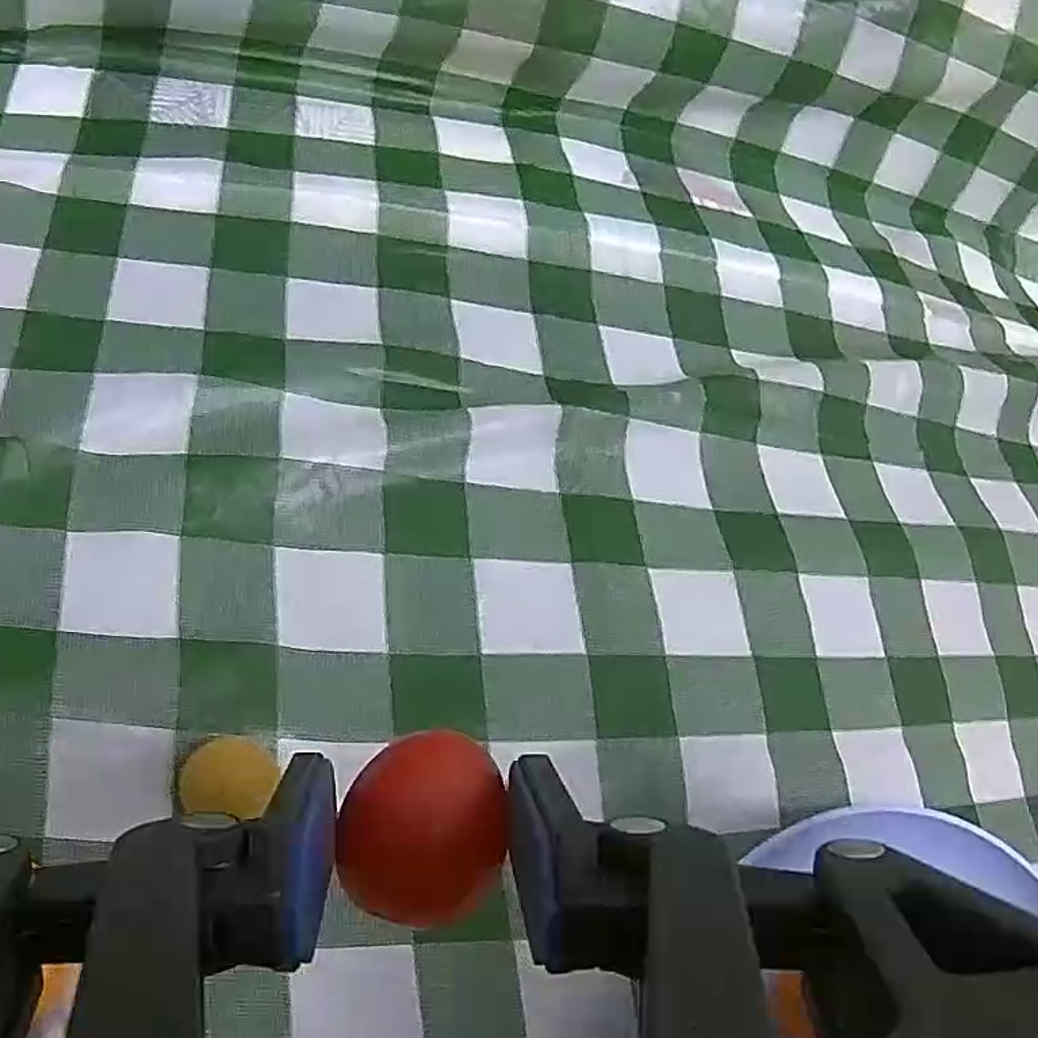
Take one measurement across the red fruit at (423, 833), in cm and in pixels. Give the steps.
True size ≈ 3.0 cm
Endpoints: (423, 731), (423, 927)
Size in pixels = 927 - 731 = 196 px
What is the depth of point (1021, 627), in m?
0.374
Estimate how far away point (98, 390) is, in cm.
30.6
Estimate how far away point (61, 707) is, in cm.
25.3
